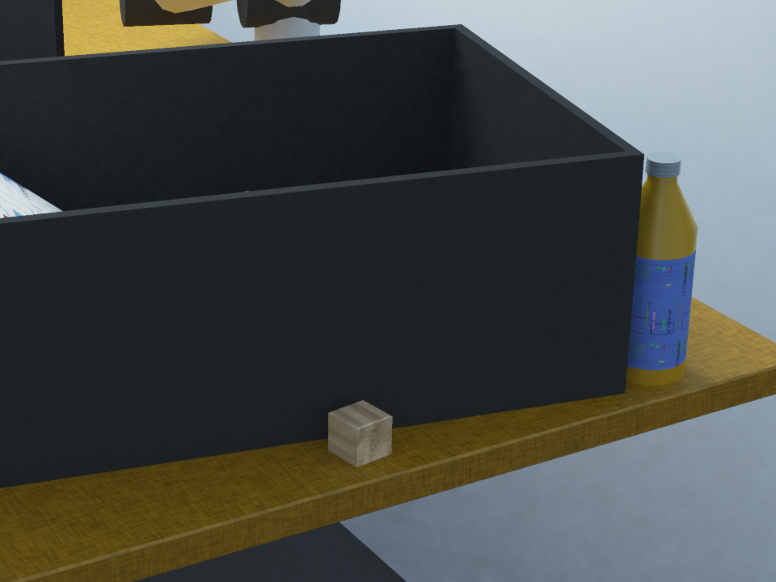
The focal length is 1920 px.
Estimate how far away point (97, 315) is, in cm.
146.4
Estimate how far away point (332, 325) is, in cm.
153.8
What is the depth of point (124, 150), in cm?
183.6
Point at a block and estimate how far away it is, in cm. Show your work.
Position in the image: (360, 433)
Endpoints: (360, 401), (360, 466)
Span in the image = 466 - 401 = 65 px
True span: about 5.5 cm
Depth = focal length * true span / span in the image = 1920 * 5.5 / 65 = 162.5 cm
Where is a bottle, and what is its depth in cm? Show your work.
Position in the image: (662, 276)
Endpoints: (655, 385), (674, 153)
Span in the image = sqrt((674 - 655)^2 + (385 - 153)^2) = 233 px
True span: about 20.5 cm
Depth = focal length * true span / span in the image = 1920 * 20.5 / 233 = 168.9 cm
